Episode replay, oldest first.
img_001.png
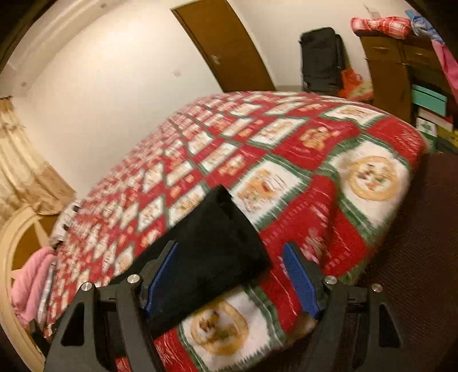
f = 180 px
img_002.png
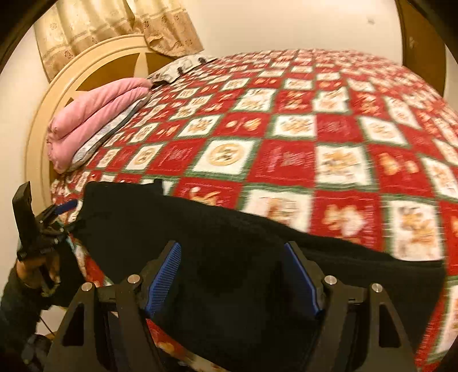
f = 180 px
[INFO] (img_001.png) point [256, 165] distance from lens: 0.227 m.
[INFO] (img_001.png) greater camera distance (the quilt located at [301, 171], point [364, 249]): The quilt located at [301, 171].
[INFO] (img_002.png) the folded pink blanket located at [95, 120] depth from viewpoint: 0.487 m.
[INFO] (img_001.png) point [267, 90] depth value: 2.480 m.
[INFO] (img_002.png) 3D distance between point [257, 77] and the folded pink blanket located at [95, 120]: 0.628 m.
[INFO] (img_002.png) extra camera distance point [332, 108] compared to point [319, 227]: 0.125 m.
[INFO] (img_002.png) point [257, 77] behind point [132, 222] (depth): 0.262 m.
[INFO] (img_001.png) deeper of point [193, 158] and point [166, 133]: Point [166, 133].
